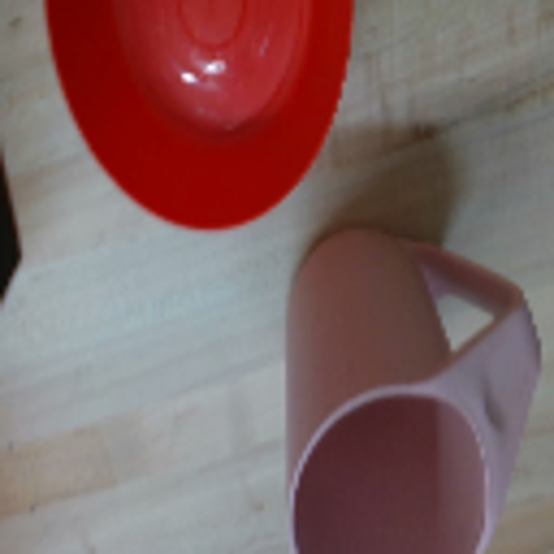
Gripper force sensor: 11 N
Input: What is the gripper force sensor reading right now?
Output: 11 N
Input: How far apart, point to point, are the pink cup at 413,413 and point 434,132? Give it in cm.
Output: 10.1 cm
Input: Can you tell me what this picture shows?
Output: A pink cup with an angular handle lies near a shiny red dish on a pale wooden surface.
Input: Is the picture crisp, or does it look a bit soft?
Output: A bit soft and blurry
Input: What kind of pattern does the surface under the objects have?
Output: Wood grain
